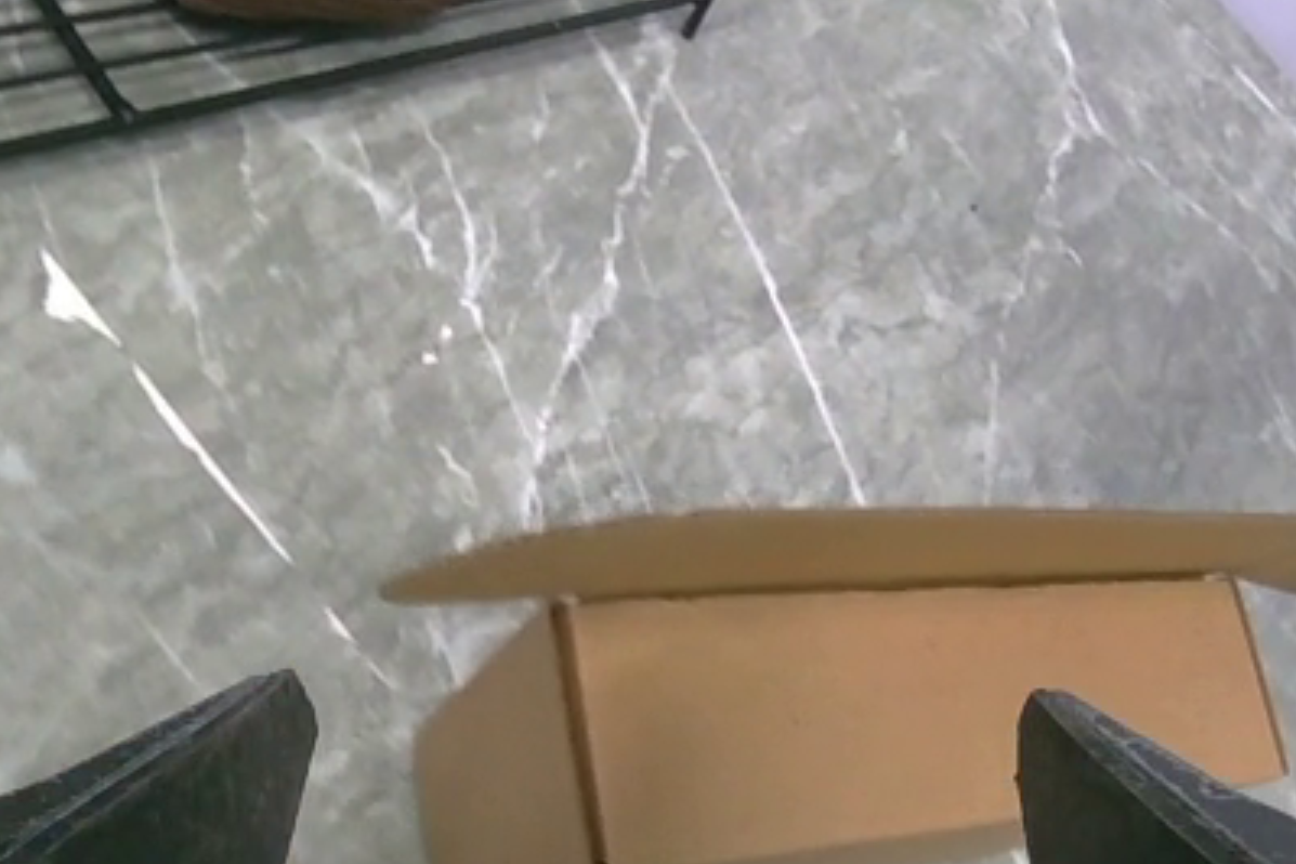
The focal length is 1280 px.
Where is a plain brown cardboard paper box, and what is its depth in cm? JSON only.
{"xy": [751, 703], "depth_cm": 23.8}
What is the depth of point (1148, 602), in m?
0.30
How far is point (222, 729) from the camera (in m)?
0.13
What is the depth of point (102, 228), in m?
0.32
